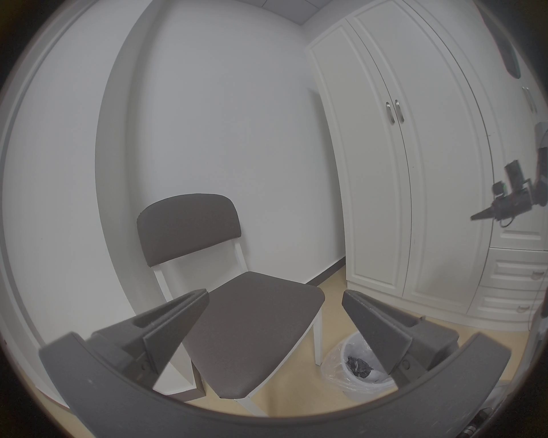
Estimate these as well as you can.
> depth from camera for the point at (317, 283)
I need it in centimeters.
I'd say 109.3 centimeters.
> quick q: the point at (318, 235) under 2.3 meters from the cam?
yes
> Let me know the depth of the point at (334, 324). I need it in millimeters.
699 millimeters.
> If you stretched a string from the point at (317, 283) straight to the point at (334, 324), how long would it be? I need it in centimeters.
Best guess: 40.4 centimeters.
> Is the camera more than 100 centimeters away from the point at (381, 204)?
no
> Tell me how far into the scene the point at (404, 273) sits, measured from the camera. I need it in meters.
Around 0.598 meters.
